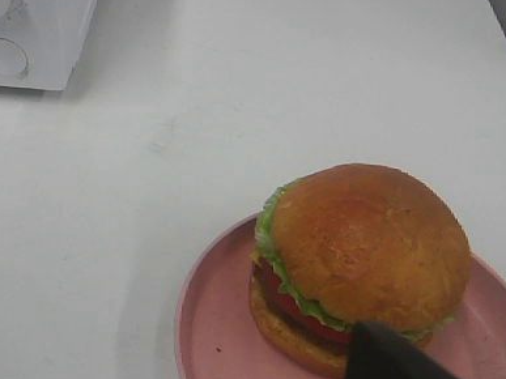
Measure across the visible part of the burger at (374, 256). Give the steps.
Physical size ≈ 12.3 cm
Edge pixels: (250, 305), (459, 223)
Size in pixels = √((459 - 250)² + (305 - 223)²) = 225 px
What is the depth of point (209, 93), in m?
0.550
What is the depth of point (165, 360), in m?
0.383
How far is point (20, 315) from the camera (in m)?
0.402
